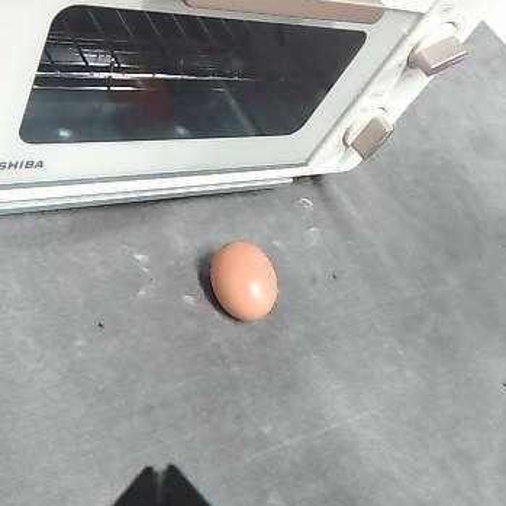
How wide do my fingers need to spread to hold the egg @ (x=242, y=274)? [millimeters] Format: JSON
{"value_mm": 46}
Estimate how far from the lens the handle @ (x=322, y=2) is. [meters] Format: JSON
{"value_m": 0.335}
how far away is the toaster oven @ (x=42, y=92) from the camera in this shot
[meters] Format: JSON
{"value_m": 0.352}
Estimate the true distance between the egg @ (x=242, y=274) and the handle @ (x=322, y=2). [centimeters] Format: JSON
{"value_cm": 17.6}
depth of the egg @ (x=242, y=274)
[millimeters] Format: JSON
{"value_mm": 452}
